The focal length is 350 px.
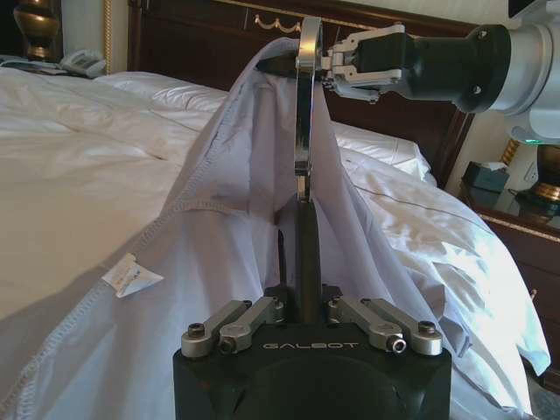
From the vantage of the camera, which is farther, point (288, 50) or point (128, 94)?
point (128, 94)

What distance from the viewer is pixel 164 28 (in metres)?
1.93

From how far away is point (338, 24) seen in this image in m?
1.60

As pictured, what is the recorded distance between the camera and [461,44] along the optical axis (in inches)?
10.74

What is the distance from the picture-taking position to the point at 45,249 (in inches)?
18.66

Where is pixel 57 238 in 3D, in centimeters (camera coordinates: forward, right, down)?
(50.1, -32.9, 3.6)

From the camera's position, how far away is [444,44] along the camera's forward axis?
0.891ft

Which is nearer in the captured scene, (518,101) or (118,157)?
(518,101)

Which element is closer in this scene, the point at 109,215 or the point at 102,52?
the point at 109,215

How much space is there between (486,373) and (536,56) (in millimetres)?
377

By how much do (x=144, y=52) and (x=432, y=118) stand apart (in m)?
1.65

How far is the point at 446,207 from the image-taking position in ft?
2.77

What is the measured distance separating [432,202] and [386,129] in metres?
0.93

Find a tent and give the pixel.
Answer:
(263,157)

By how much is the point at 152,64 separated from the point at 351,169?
1624 millimetres

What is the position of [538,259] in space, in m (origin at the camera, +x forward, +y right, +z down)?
(1.158, 0.869, 0.155)

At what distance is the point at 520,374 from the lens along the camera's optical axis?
1.599 ft

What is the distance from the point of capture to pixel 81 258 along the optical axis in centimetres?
47.6
